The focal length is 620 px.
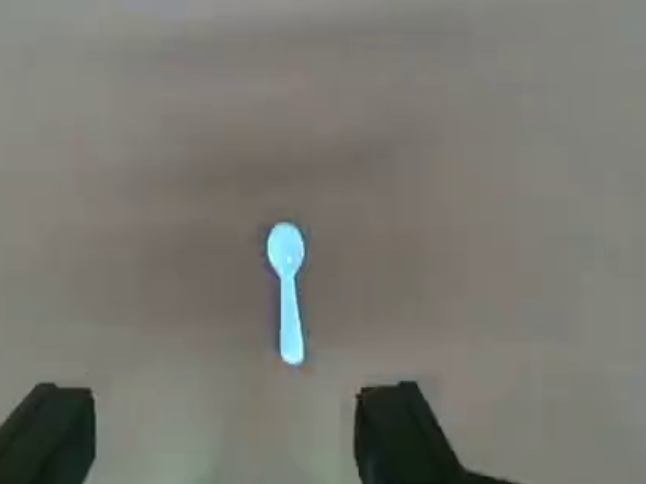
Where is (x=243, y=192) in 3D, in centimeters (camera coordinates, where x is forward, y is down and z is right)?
(52.5, -4.3, -6.9)

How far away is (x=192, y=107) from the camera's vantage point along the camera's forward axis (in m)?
0.486

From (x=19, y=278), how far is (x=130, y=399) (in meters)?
0.168

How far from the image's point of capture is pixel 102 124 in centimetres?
48.5

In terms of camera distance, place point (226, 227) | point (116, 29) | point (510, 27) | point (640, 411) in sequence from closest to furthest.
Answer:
point (116, 29)
point (510, 27)
point (226, 227)
point (640, 411)

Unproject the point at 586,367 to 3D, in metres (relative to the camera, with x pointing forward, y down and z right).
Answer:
(0.653, 0.126, 0.265)

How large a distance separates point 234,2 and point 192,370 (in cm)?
35.2

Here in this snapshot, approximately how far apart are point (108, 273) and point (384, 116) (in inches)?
11.13

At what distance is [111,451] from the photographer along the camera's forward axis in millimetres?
648

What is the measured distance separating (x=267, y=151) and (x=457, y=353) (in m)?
0.283

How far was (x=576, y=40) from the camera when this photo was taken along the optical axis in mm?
495

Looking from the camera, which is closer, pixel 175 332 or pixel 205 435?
pixel 175 332

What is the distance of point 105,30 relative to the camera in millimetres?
452

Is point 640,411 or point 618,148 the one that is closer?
point 618,148

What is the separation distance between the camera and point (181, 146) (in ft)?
1.643

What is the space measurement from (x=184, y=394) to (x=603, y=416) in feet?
1.448

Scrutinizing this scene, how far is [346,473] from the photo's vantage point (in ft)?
2.268

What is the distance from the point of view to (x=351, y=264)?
56.8 centimetres

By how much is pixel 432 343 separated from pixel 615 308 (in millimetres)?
178

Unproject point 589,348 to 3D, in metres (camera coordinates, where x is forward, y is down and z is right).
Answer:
(0.642, 0.105, 0.264)

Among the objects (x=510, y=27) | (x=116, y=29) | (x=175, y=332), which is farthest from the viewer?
(x=175, y=332)

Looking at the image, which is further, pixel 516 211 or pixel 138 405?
pixel 138 405

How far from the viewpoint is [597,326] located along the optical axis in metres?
0.630
